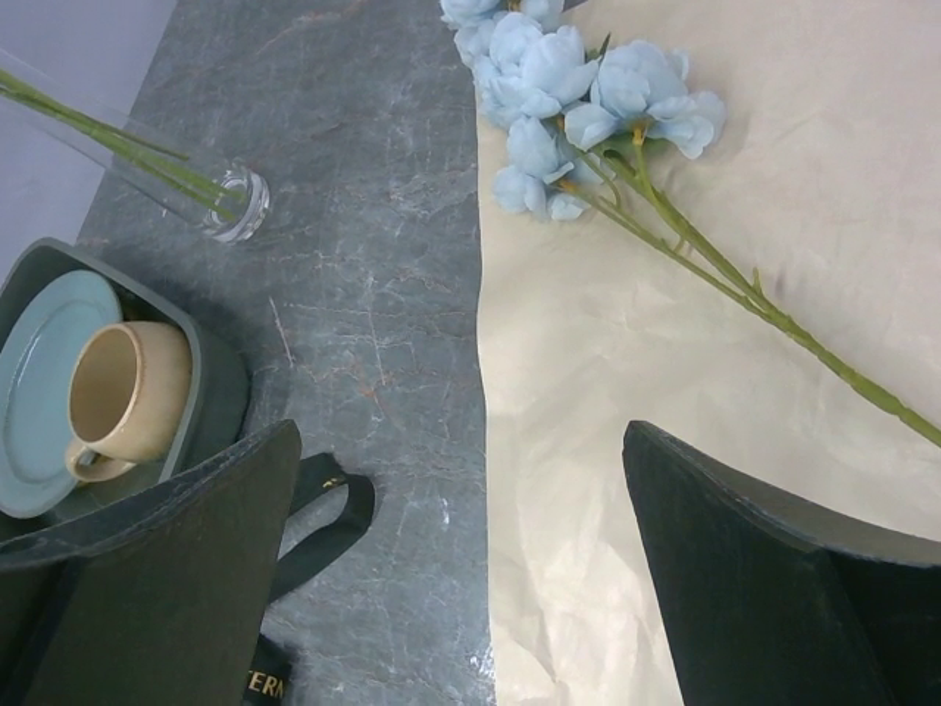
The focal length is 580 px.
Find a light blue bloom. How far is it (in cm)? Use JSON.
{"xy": [638, 87], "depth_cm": 27.4}
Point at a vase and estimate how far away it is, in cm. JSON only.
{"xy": [213, 191], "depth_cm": 46.3}
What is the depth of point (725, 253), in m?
0.297
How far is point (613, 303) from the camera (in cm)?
32.0
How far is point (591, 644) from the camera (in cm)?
28.6
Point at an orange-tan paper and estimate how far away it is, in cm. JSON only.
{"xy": [818, 187], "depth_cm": 28.2}
